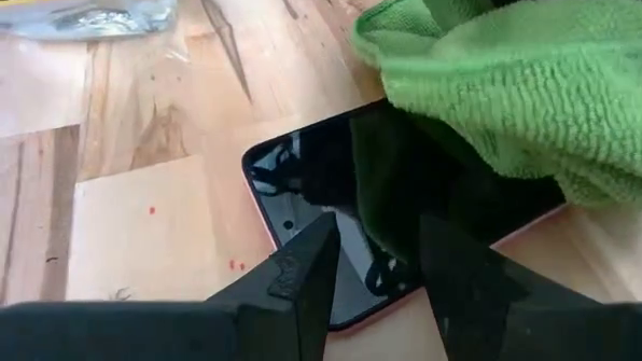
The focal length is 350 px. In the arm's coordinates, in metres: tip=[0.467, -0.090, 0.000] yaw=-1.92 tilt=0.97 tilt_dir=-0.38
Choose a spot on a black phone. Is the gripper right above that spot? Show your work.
Black phone: at (366, 206)
Where the gripper would land: (378, 236)
Gap right in the picture ~ -0.004 m
Gap up in the picture ~ 0.010 m
Picture right, in the arm's axes = (cos(yaw), sin(yaw)) = (cos(-1.92), sin(-1.92)) = (-0.342, -0.940)
Picture up, in the arm's axes = (-sin(yaw), cos(yaw)) = (0.940, -0.342)
Move = gap right * picture right + gap up * picture up = -0.004 * (-0.342, -0.940) + 0.010 * (0.940, -0.342) = (0.011, 0.000) m
Goal = tip + move = (0.467, -0.090) + (0.011, 0.000) = (0.478, -0.090) m
Distance to move = sqrt(0.011**2 + 0.000**2) = 0.011 m
Lined up (within 0.02 m)? 0.011 < 0.02, so yes
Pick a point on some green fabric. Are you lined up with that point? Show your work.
Green fabric: at (539, 92)
Where the gripper would land: (378, 236)
Gap right in the picture ~ 0.033 m
Gap up in the picture ~ 0.014 m
Picture right, in the arm's axes = (cos(yaw), sin(yaw)) = (cos(-1.92), sin(-1.92)) = (-0.342, -0.940)
Picture up, in the arm's axes = (-sin(yaw), cos(yaw)) = (0.940, -0.342)
Move = gap right * picture right + gap up * picture up = 0.033 * (-0.342, -0.940) + 0.014 * (0.940, -0.342) = (0.002, -0.036) m
Goal = tip + move = (0.467, -0.090) + (0.002, -0.036) = (0.469, -0.126) m
Distance to move = sqrt(0.002**2 + (-0.036)**2) = 0.036 m
Lined up (within 0.02 m)? 0.036 >= 0.02, so no
